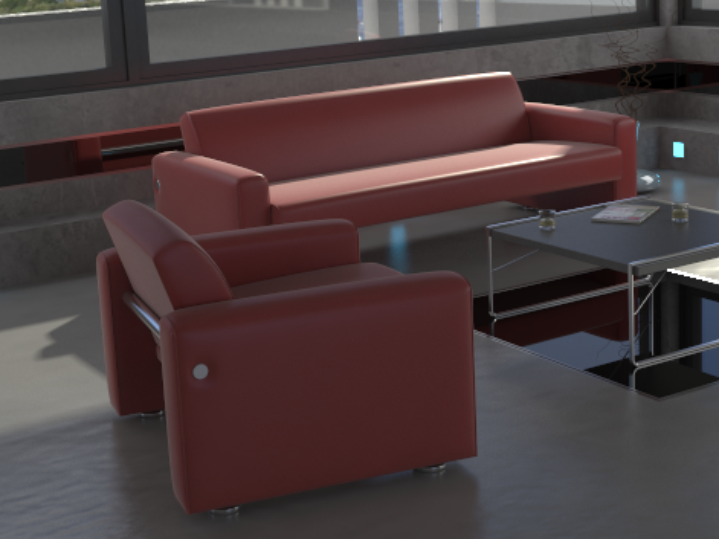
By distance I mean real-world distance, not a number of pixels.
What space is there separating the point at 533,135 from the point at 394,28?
4.17ft

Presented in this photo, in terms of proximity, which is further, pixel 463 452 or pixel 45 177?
pixel 45 177

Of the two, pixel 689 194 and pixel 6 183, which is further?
pixel 689 194

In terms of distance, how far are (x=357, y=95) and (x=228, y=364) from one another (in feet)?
12.5

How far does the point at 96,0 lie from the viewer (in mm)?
7759

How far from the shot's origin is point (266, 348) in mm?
4245

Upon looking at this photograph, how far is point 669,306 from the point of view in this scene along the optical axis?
6.42 metres

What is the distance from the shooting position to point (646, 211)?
640 cm

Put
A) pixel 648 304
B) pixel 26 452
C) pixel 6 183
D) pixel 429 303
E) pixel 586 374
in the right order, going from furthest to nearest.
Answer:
1. pixel 6 183
2. pixel 648 304
3. pixel 586 374
4. pixel 26 452
5. pixel 429 303

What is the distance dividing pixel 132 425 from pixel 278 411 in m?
1.08

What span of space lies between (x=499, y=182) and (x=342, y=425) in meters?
3.10

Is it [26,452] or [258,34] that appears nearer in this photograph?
[26,452]

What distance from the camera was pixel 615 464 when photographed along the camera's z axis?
183 inches

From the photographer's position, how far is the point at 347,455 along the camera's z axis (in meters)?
4.44

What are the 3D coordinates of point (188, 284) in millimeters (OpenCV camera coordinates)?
(-545, 48, 4305)

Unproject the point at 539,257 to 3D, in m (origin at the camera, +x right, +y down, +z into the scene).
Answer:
(0.98, -0.07, 7.42)

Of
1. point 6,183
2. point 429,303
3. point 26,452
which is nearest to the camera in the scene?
point 429,303

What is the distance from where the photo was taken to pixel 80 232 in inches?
295

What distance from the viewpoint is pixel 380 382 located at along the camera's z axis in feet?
14.5

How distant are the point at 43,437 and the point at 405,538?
1.64 m

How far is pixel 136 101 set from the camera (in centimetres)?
785

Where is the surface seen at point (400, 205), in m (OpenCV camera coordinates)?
(0.21, -0.33, 6.93)

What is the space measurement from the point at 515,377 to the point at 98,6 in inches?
145
